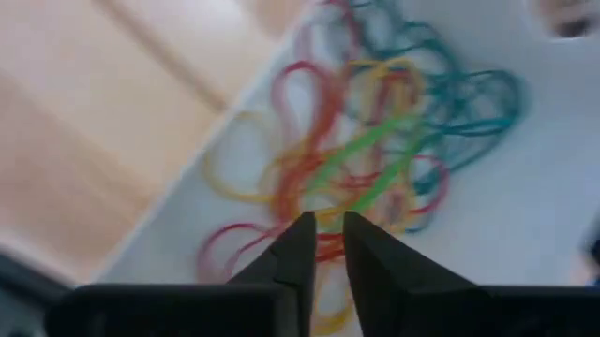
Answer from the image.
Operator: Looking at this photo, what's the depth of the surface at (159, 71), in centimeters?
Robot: ~13.1 cm
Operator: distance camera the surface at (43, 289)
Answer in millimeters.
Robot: ~128 mm
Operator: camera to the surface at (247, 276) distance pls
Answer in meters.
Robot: ~0.061 m
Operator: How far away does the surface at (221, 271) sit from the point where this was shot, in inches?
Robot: ~5.8 in
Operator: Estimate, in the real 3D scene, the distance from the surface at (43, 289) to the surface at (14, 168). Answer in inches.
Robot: ~2.1 in
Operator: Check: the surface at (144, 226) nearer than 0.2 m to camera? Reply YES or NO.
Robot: YES
